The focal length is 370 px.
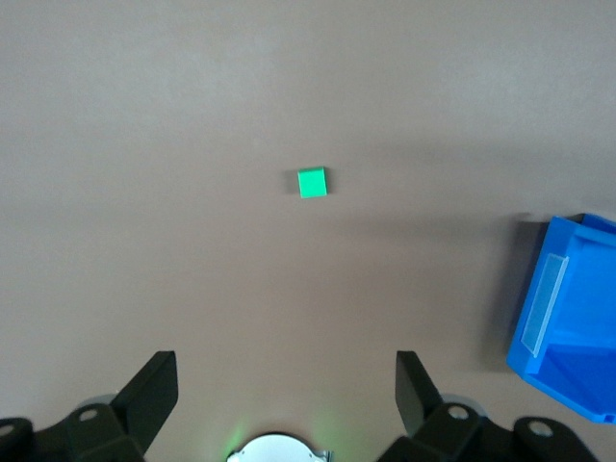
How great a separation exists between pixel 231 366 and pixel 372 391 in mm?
230

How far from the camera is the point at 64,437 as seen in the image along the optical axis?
0.100m

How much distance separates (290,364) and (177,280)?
21.8 cm

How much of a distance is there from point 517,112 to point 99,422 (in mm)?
518

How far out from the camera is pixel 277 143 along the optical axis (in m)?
0.483

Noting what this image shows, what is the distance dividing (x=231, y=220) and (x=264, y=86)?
18.2cm

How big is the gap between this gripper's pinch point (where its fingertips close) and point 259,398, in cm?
50.2

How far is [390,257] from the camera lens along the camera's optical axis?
527mm

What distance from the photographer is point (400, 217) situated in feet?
1.665

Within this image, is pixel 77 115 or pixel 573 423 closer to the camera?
pixel 77 115

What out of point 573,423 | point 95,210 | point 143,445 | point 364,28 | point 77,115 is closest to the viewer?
point 143,445

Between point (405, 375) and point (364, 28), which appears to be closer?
point (405, 375)

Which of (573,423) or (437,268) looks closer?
(437,268)

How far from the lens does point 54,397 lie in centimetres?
62.8

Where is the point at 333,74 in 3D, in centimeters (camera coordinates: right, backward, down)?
(2.8, -45.4, -19.6)

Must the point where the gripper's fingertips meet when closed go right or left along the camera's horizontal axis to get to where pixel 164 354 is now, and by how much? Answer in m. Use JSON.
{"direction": "left", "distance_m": 0.048}

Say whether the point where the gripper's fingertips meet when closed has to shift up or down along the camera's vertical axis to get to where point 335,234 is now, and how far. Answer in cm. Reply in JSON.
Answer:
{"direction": "up", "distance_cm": 6.3}

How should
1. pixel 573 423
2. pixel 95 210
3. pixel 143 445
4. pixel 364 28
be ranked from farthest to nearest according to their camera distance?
pixel 573 423, pixel 95 210, pixel 364 28, pixel 143 445

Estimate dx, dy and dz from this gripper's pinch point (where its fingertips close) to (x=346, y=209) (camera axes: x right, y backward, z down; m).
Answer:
(0.059, -0.343, -0.097)

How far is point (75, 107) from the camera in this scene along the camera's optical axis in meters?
0.477

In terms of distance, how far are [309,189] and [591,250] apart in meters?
0.403

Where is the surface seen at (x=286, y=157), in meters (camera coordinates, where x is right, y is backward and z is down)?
(-0.032, -0.488, -0.101)

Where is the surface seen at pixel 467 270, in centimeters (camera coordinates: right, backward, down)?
(22.2, -52.9, 5.1)

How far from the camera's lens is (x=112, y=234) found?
1.743 ft

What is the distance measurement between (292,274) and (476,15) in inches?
15.67

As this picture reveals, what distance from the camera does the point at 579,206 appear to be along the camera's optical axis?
1.616 feet

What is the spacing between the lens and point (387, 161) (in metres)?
0.484
